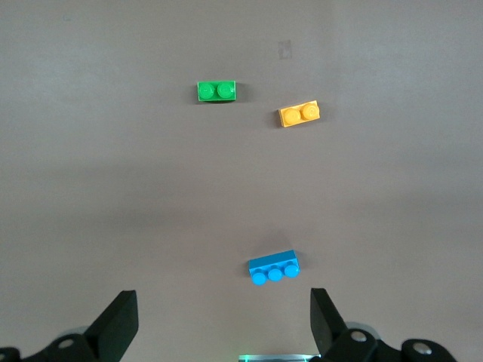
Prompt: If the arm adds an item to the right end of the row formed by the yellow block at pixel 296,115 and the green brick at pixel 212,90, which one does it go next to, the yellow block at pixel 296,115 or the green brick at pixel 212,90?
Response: The yellow block.

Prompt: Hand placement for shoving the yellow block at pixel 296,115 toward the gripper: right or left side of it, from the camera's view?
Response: Right.

